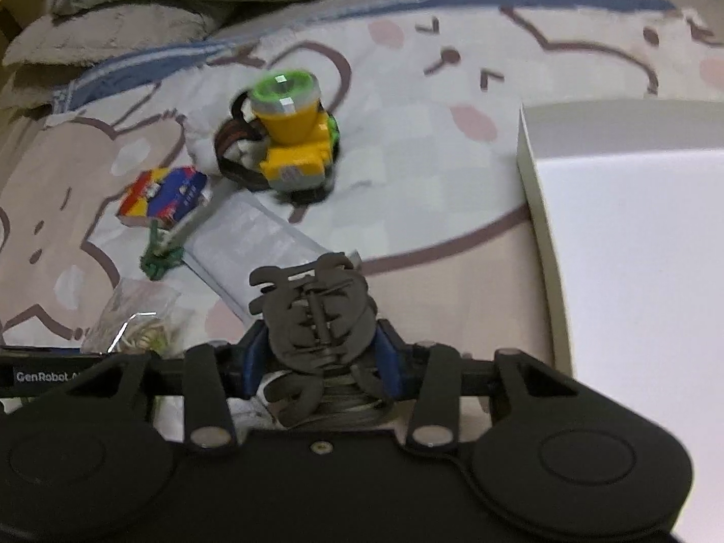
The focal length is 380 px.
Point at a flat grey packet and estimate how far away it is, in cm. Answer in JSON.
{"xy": [251, 248], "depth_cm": 25.6}
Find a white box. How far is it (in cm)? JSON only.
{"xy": [622, 278], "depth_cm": 17.7}
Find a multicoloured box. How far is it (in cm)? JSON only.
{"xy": [164, 197], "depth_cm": 32.3}
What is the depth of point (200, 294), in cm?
27.0
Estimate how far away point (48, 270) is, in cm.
34.0
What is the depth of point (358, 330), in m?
0.125
